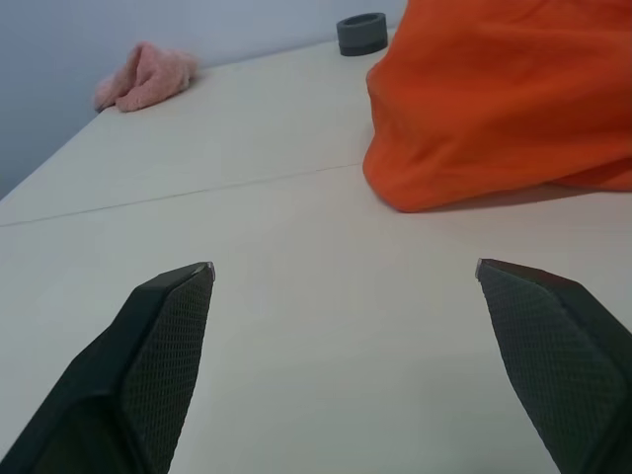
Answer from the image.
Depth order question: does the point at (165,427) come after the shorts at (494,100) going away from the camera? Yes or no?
No
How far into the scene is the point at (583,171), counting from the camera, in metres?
0.221 metres
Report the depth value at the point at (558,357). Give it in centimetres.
6.9 centimetres
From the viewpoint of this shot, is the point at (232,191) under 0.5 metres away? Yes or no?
Yes
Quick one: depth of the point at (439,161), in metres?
0.217 metres
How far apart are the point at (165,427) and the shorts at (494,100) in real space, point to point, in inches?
8.1 inches
